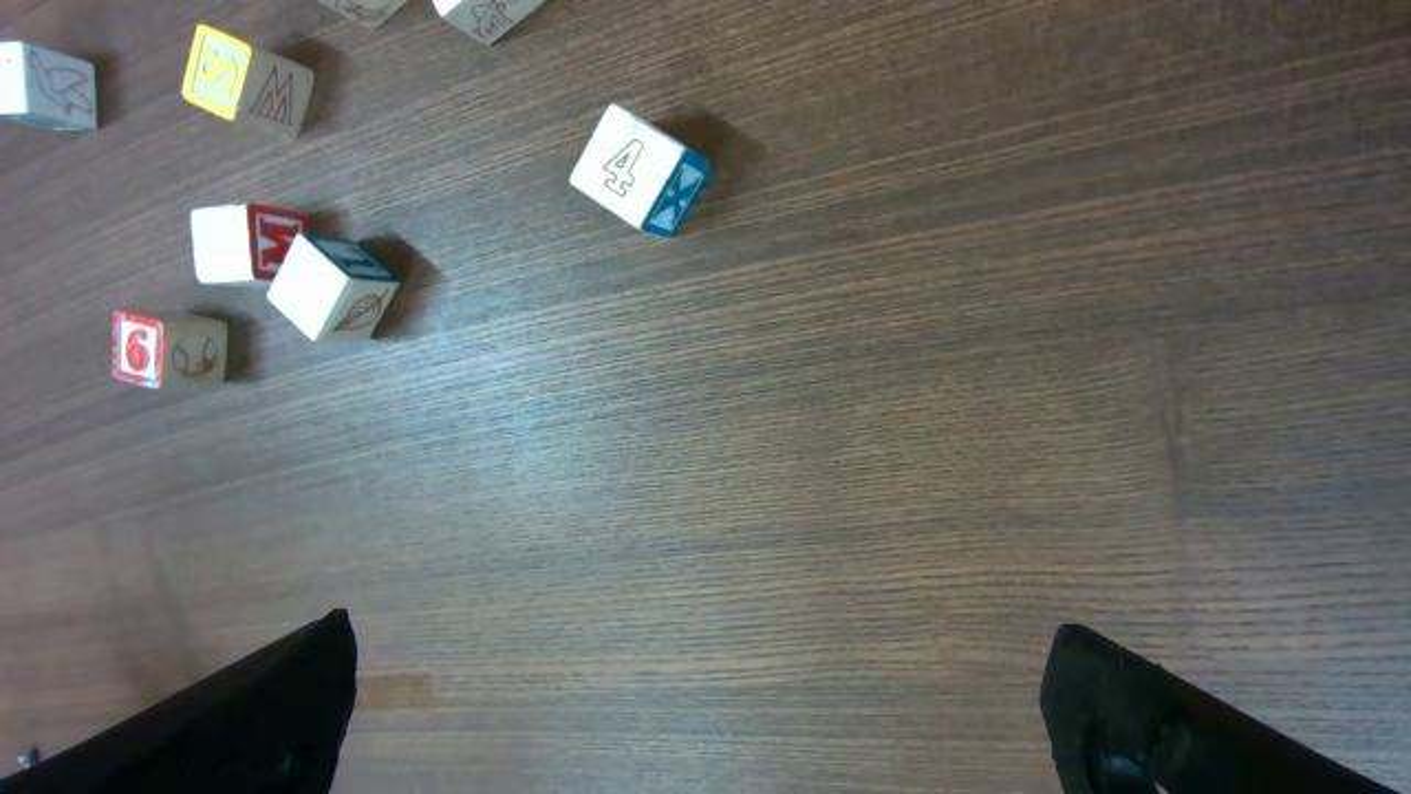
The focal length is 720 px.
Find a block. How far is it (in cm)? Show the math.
Position in the image: (640, 173)
Endpoints: (589, 144), (691, 205)
Apparent size = √((691 - 589)² + (205 - 144)²) = 119 px
True size ≈ 3.9 cm
Depth = focal length × true size / apparent size = 720 × 3.9 / 119 = 23.6 cm
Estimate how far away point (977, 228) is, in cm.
22.8
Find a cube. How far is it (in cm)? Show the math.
Position in the image: (47, 78)
Endpoints: (48, 51), (48, 129)
Apparent size = 129 - 51 = 78 px
True size ≈ 3.3 cm
Depth = focal length × true size / apparent size = 720 × 3.3 / 78 = 30.5 cm
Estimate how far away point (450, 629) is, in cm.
30.2
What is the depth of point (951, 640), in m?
0.241
